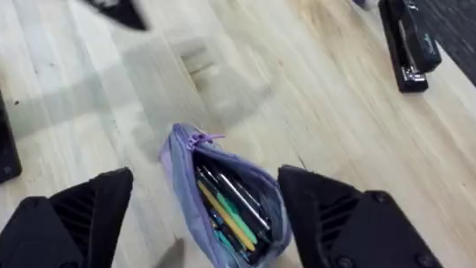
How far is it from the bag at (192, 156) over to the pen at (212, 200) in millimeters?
~68 millimetres
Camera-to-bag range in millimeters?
~385 millimetres
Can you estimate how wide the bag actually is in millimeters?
~103 millimetres
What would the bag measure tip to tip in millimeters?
~205 millimetres
